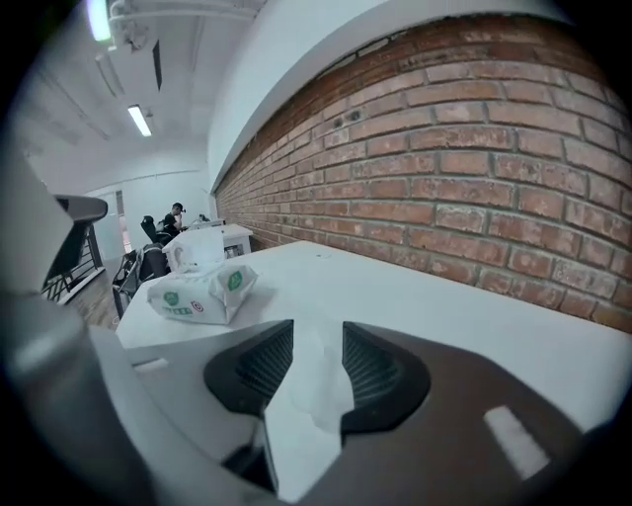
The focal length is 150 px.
Can you tell how far the crumpled white wipe seen at column 314, row 380 is from the camera?
The camera is 0.115 m from the crumpled white wipe seen at column 314, row 380.
pack visible? (Y/N)
Y.
Tell me whether the point at column 349, row 217 is closer to the camera than the point at column 453, row 203. (Y/N)
N.
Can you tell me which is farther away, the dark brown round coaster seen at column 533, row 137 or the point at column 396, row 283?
This photo doesn't show any dark brown round coaster.
